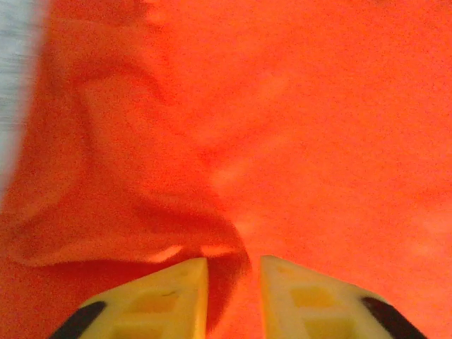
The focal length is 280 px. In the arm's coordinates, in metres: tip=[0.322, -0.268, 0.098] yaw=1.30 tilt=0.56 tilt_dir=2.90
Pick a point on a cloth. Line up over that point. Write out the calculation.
Cloth: at (229, 132)
Spot straight below the gripper: (235, 239)
Gap right in the image ≈ -0.003 m
Gap up in the image ≈ 0.066 m
Image right, in the arm's axes = (cos(yaw), sin(yaw)) = (cos(1.30), sin(1.30)) = (0.267, 0.964)
Image up, in the arm's axes = (-sin(yaw), cos(yaw)) = (-0.964, 0.267)
Move = gap right · image right + gap up · image up = -0.003 · (0.267, 0.964) + 0.066 · (-0.964, 0.267) = (-0.064, 0.015) m
Goal = tip + move = (0.322, -0.268) + (-0.064, 0.015) = (0.258, -0.253) m
Length of the move = √((-0.064)² + 0.015²) = 0.066 m
Lined up before moving (within 0.02 m)? 0.066 ≥ 0.02, so no
